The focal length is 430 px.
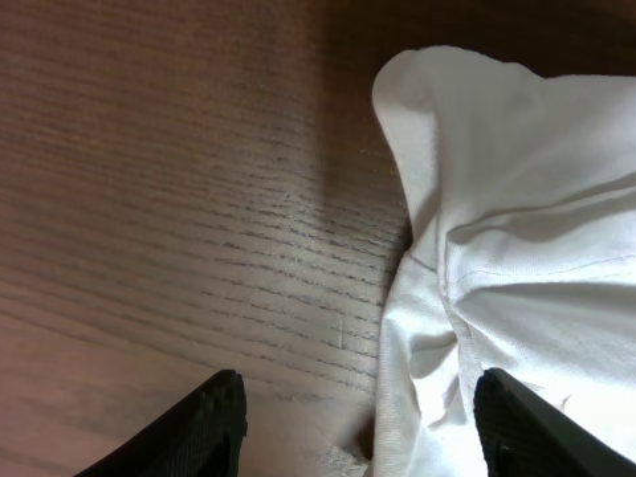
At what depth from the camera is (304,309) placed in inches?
6.14

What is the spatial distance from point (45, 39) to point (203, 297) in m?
0.095

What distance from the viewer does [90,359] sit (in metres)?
0.180

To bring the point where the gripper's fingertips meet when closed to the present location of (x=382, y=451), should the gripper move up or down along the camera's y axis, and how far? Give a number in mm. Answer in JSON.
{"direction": "down", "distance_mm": 45}

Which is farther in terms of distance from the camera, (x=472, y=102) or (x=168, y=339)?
(x=168, y=339)

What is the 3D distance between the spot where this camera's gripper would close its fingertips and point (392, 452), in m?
0.078

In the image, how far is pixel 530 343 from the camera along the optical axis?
132 mm

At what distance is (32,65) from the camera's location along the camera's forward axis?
0.142m

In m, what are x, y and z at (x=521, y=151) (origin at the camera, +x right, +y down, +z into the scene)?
(0.059, -0.025, 0.119)

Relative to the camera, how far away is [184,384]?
0.579 feet

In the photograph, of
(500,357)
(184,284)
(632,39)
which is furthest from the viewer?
(184,284)

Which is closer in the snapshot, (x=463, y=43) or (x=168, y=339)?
(x=463, y=43)

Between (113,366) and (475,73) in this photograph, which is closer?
(475,73)

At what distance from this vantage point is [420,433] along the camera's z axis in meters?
0.153

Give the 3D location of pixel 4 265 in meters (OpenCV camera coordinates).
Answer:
(-0.115, 0.010, 0.170)

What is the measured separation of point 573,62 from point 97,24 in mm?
140

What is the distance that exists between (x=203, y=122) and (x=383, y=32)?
0.062 m

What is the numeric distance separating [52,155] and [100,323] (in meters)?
0.064

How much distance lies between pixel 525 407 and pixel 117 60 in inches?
5.67

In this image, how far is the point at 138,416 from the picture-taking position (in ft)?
0.611

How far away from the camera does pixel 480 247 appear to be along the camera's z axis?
0.416 feet

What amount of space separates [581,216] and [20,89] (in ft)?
0.585

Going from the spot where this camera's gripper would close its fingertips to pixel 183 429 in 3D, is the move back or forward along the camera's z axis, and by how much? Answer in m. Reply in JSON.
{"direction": "back", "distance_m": 0.026}

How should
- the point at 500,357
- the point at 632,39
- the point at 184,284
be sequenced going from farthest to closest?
the point at 184,284 > the point at 500,357 > the point at 632,39

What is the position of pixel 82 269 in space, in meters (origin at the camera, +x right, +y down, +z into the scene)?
(-0.085, 0.011, 0.165)

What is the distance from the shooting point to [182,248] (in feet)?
0.511

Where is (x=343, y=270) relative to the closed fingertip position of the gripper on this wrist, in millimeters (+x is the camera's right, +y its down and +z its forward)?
(0, -23, 54)
